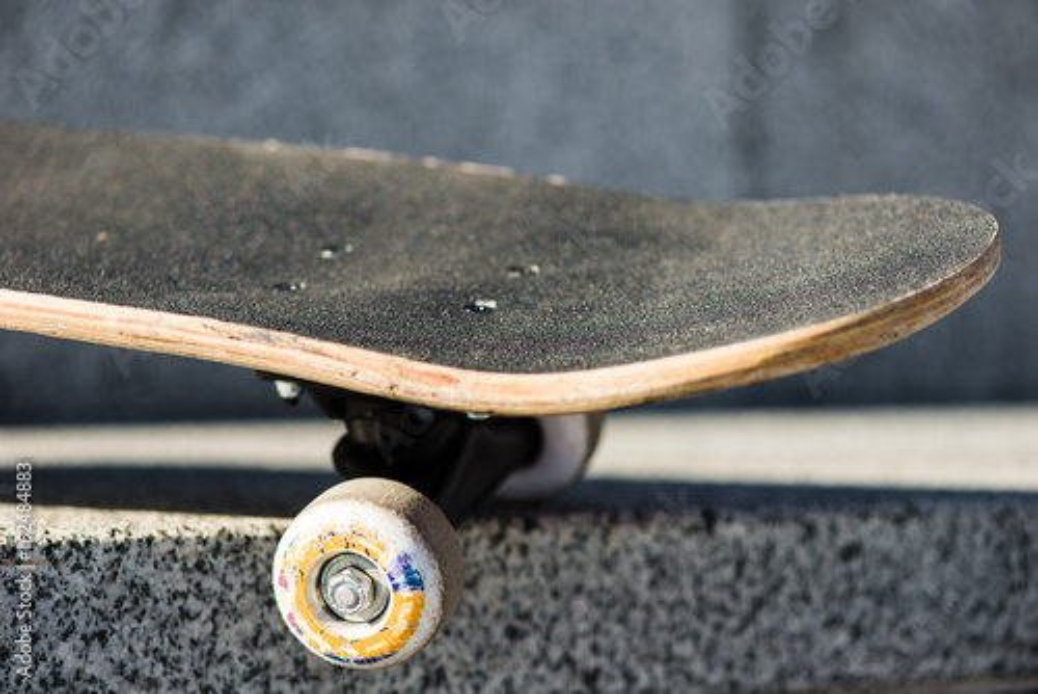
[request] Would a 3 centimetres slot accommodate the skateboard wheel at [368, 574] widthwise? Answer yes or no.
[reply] no
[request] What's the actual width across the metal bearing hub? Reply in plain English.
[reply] 2.1 centimetres or so.
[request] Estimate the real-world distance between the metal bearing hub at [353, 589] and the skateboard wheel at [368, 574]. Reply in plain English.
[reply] They're about 0.6 centimetres apart.
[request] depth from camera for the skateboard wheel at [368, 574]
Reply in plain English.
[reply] 44.5 centimetres or so.
